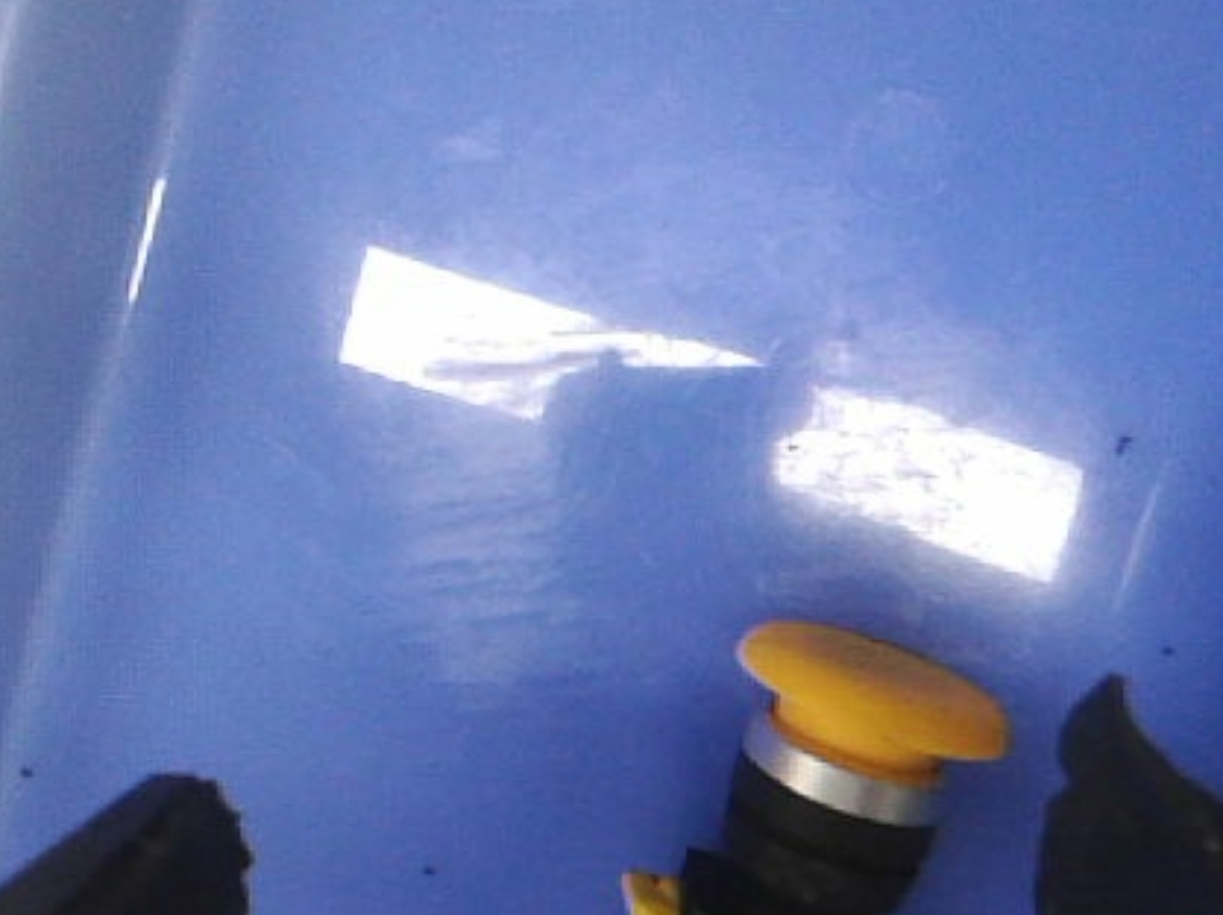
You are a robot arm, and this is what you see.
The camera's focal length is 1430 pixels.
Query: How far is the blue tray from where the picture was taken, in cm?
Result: Estimated at 21.8 cm.
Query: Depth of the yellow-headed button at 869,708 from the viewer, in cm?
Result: About 18.7 cm from the camera.
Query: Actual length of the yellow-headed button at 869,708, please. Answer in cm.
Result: I'd say 3.6 cm.
